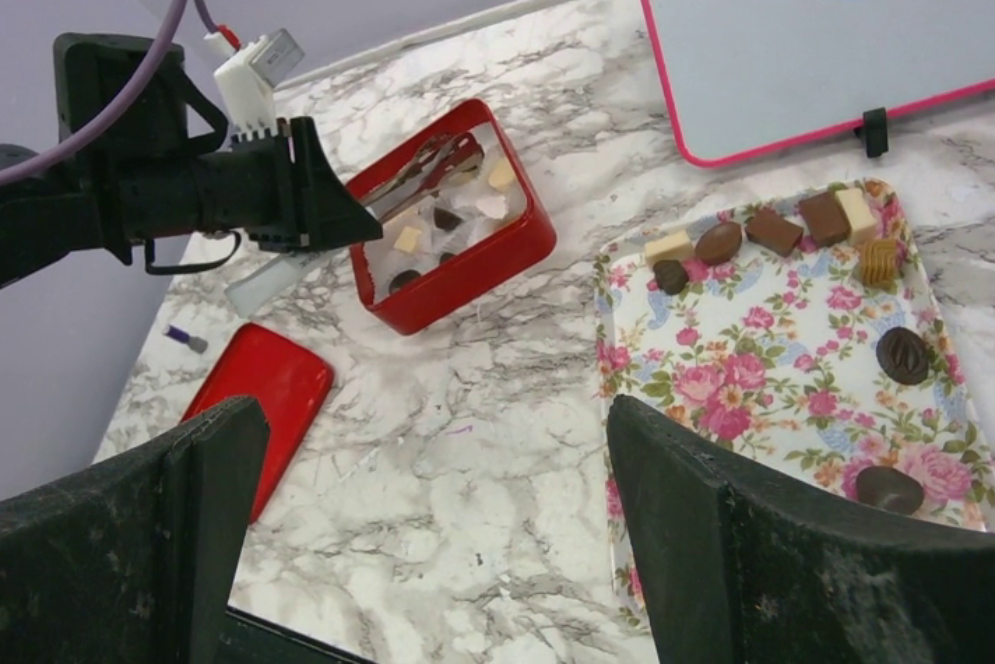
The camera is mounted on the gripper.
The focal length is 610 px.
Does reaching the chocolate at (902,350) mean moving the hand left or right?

right

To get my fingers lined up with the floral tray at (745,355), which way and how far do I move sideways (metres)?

0.209 meters right

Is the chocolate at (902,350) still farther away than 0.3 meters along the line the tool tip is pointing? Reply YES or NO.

NO

